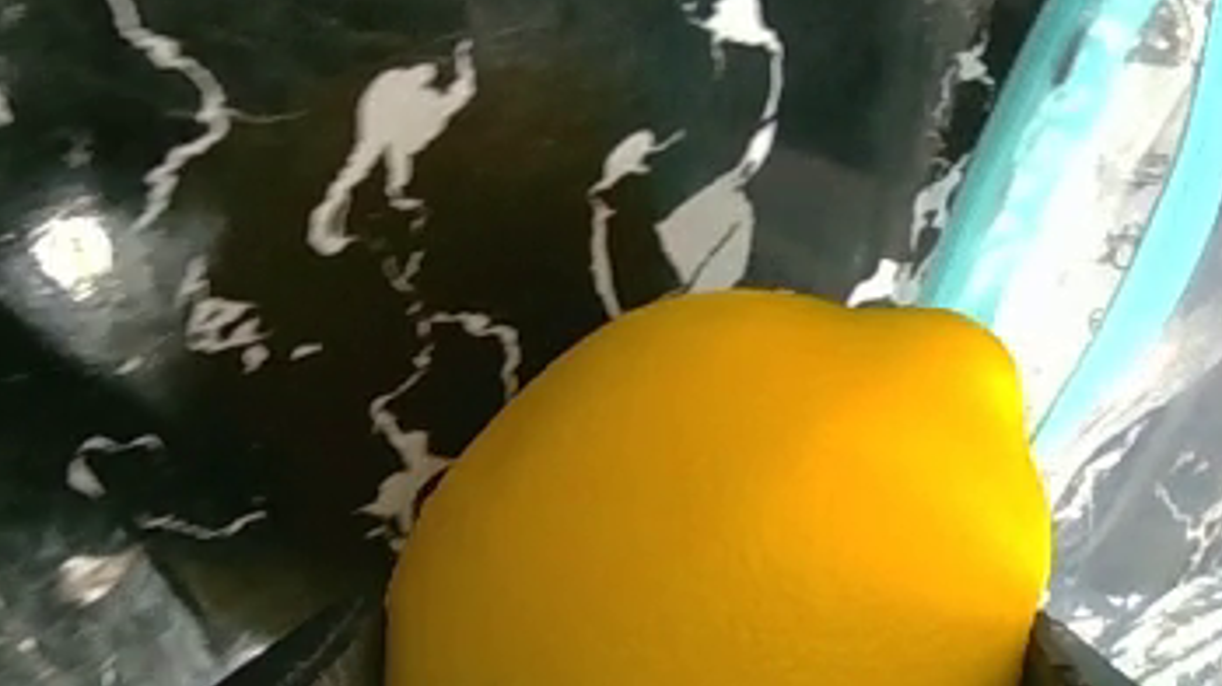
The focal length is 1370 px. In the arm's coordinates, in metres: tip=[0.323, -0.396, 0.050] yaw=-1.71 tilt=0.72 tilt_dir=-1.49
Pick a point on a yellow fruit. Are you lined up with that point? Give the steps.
Yellow fruit: at (716, 642)
Where the gripper would land if it went straight down: (701, 637)
Error right in the image ≈ -0.012 m
Error up in the image ≈ 0.022 m
Image right, in the arm's axes = (cos(yaw), sin(yaw)) = (cos(-1.71), sin(-1.71)) = (-0.139, -0.990)
Image up, in the arm's axes = (-sin(yaw), cos(yaw)) = (0.990, -0.139)
Move = error right * image right + error up * image up = -0.012 * (-0.139, -0.990) + 0.022 * (0.990, -0.139) = (0.023, 0.009) m
Goal = tip + move = (0.323, -0.396) + (0.023, 0.009) = (0.346, -0.387) m
Distance to move = sqrt(0.023^2 + 0.009^2) = 0.025 m
Lined up (within 0.02 m)? 0.025 >= 0.02, so no
